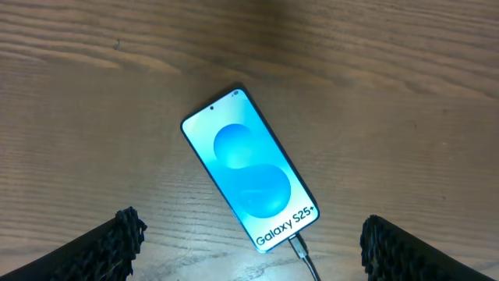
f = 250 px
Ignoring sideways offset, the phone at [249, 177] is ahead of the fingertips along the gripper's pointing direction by 13.9 centimetres.
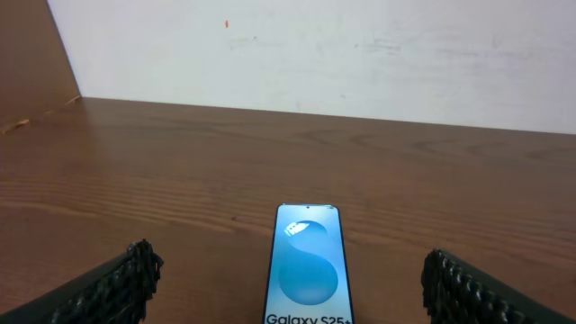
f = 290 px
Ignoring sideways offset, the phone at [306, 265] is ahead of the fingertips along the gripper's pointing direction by 13.7 centimetres.
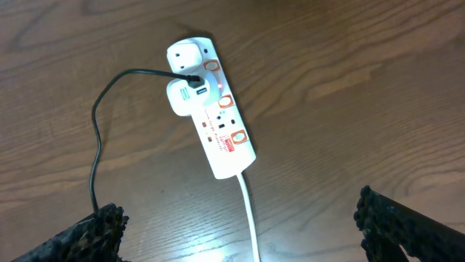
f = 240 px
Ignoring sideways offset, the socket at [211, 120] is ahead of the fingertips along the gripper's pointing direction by 23.7 centimetres.
